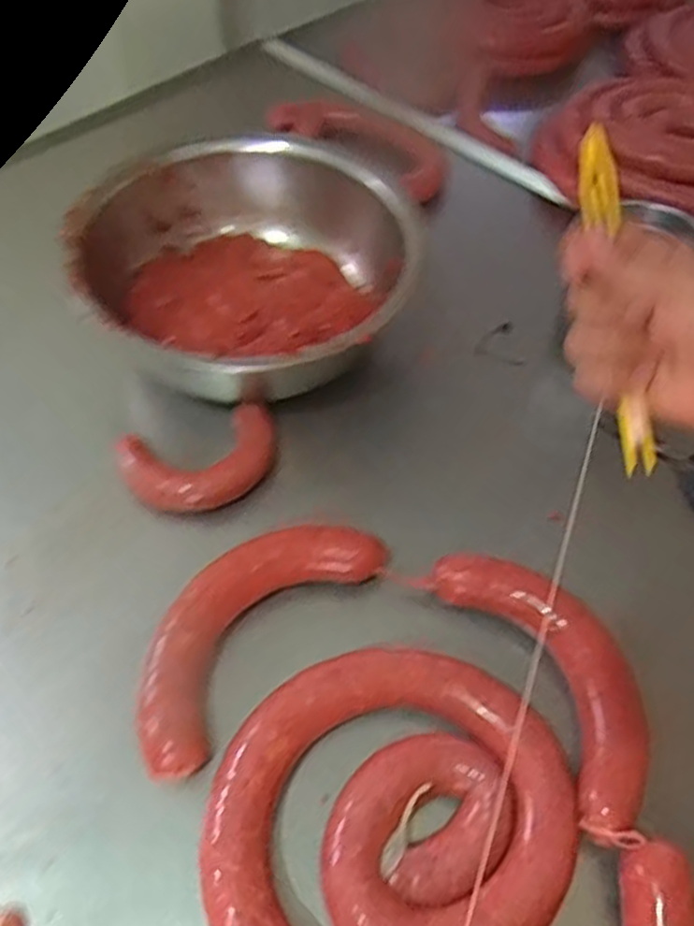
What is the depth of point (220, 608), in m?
0.545
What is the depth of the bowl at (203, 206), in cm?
72.7
